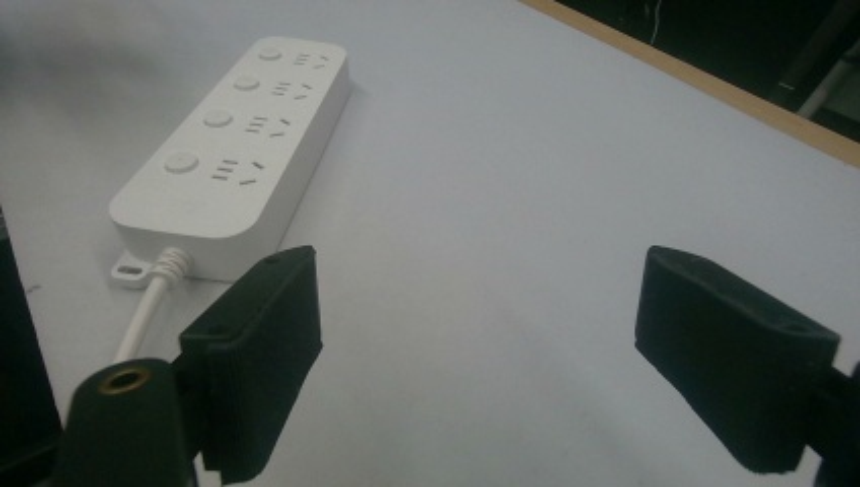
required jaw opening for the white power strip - 8.4 cm
